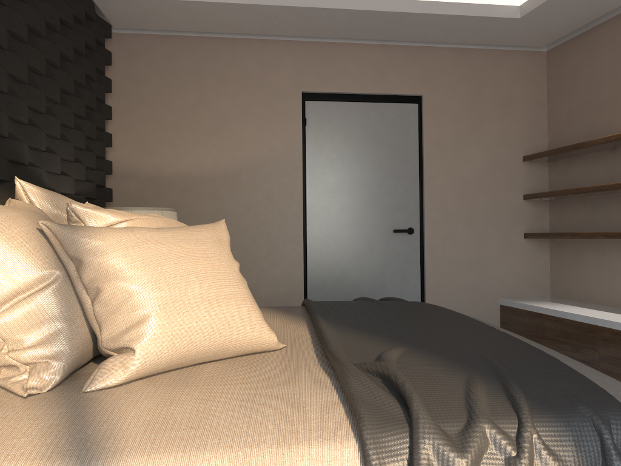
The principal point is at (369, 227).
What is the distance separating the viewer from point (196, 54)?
4.16 m

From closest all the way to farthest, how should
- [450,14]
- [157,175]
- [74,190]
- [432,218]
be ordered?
[74,190] → [450,14] → [157,175] → [432,218]

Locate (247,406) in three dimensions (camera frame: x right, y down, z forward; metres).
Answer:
(-0.25, 0.36, 1.08)

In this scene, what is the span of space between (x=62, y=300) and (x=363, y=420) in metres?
0.77

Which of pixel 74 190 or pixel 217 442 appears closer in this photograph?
pixel 217 442

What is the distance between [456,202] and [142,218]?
3.18 meters

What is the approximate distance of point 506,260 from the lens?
14.8 ft

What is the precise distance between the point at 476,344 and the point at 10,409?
1.10 m

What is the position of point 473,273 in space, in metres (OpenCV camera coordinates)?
(0.87, 0.39, 4.47)

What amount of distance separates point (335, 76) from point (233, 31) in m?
0.84

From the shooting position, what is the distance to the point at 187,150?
4.13m

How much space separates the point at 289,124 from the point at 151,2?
1.27 meters

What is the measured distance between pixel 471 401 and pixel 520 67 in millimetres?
4039

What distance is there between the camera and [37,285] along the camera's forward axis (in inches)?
48.4

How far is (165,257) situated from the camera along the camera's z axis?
132 centimetres

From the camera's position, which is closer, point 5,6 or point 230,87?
point 5,6

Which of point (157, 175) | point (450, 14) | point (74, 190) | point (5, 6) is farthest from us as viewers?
point (157, 175)

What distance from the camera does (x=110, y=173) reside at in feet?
12.7

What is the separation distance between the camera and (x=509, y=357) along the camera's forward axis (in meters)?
1.37

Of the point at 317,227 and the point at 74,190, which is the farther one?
the point at 317,227

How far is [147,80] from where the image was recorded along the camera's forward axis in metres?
4.10

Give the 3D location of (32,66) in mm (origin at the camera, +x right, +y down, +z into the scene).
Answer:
(-1680, -805, 2663)

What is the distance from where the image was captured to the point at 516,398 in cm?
108
